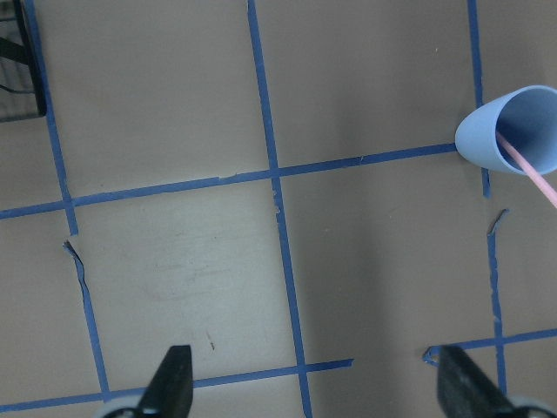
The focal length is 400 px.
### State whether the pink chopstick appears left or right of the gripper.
right

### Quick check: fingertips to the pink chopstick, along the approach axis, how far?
19.3 cm

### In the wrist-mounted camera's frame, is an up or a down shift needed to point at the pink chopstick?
up

